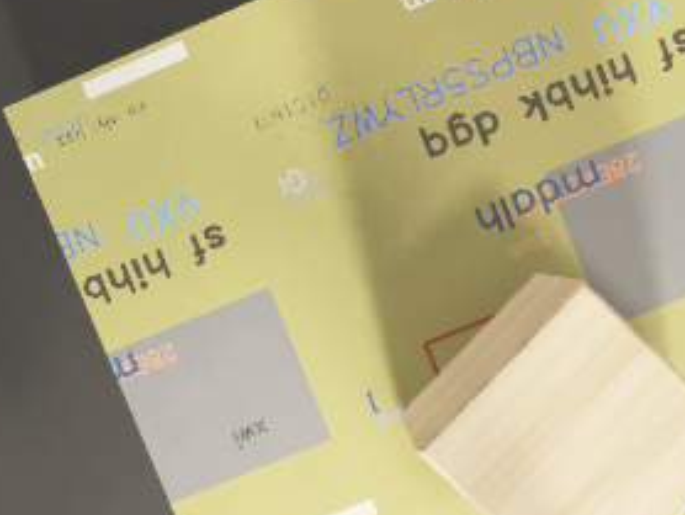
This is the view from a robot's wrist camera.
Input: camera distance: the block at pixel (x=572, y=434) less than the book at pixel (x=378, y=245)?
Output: Yep.
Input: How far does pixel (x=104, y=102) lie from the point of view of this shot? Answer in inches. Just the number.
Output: 9.3
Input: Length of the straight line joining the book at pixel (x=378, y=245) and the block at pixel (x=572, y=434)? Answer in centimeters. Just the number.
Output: 6.4
